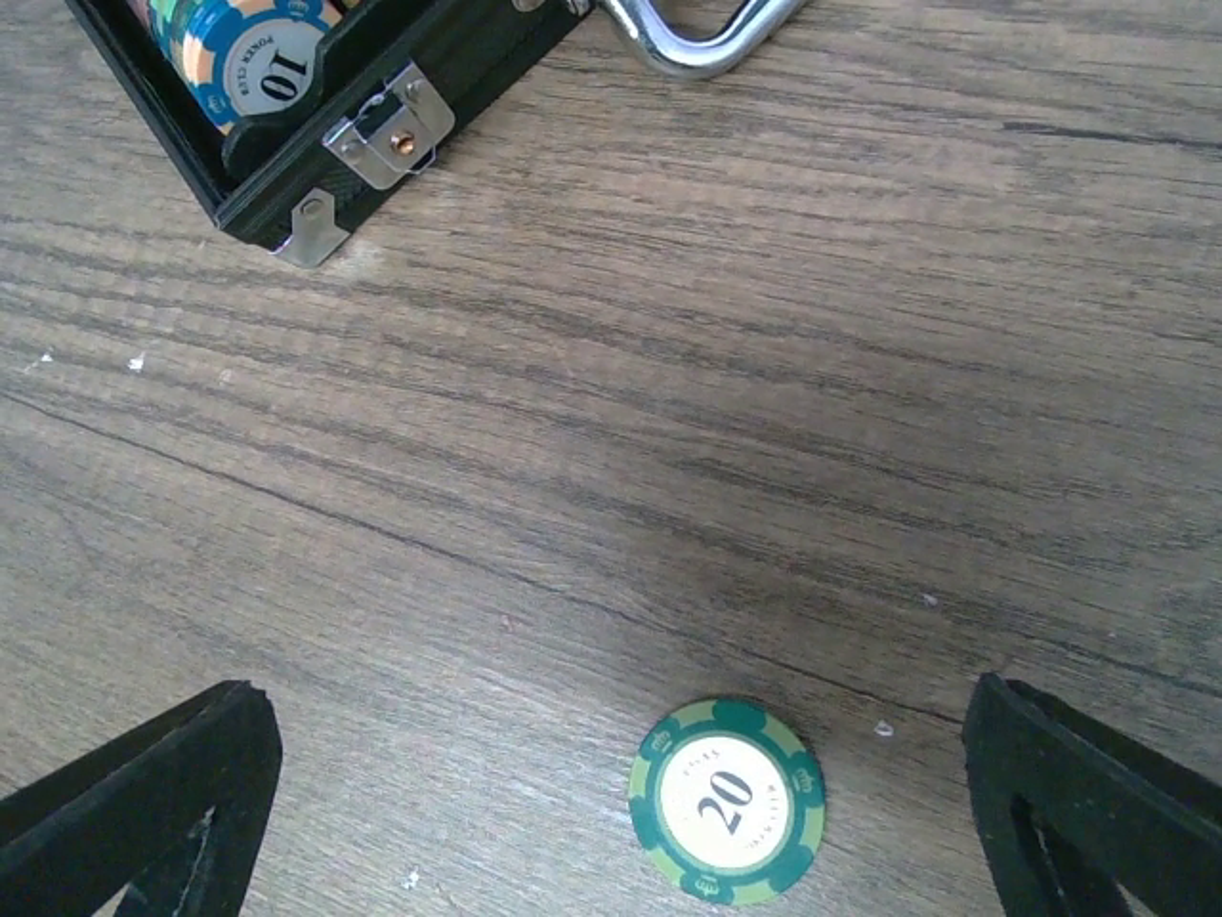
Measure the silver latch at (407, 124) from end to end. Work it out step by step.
True size ≈ 2.7 cm
Endpoints: (351, 169), (440, 98)
Size in pixels = √((440 − 351)² + (169 − 98)²) = 114 px
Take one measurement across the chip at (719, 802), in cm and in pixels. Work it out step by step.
True size ≈ 3.9 cm
Endpoints: (631, 802), (823, 802)
Size in pixels = 823 − 631 = 192 px
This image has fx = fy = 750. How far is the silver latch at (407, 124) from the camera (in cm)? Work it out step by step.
Distance = focal length × true size / size in pixels = 750 × 2.7 / 114 = 17.8 cm
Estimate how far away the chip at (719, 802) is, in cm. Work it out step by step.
Distance = focal length × true size / size in pixels = 750 × 3.9 / 192 = 15.2 cm
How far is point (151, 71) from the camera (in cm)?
18.3
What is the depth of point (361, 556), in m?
0.183
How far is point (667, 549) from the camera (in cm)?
16.4
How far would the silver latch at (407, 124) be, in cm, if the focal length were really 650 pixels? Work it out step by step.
Distance = focal length × true size / size in pixels = 650 × 2.7 / 114 = 15.4 cm
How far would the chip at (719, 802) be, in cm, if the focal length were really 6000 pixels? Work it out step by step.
Distance = focal length × true size / size in pixels = 6000 × 3.9 / 192 = 121.9 cm
